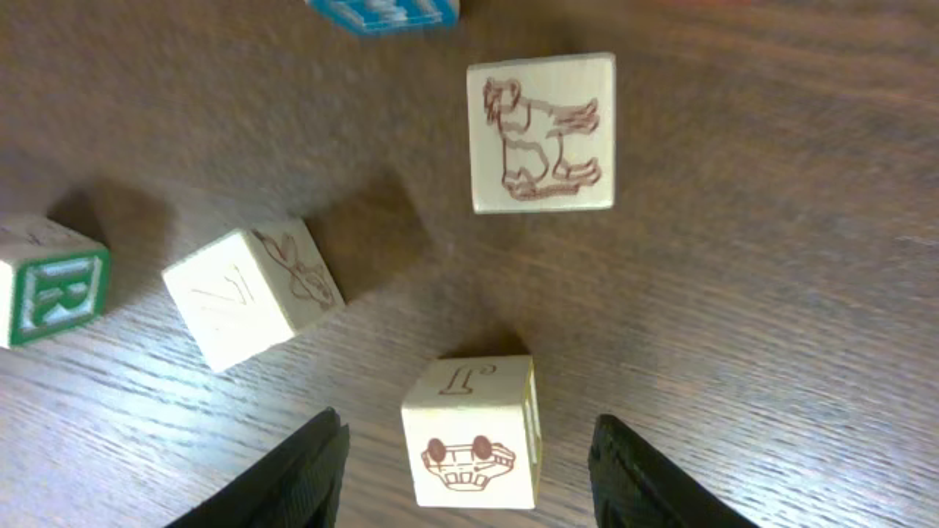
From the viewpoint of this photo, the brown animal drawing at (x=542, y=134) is 9.9 cm away.
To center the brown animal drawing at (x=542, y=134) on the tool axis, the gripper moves 1.6 cm right and 5.4 cm up.
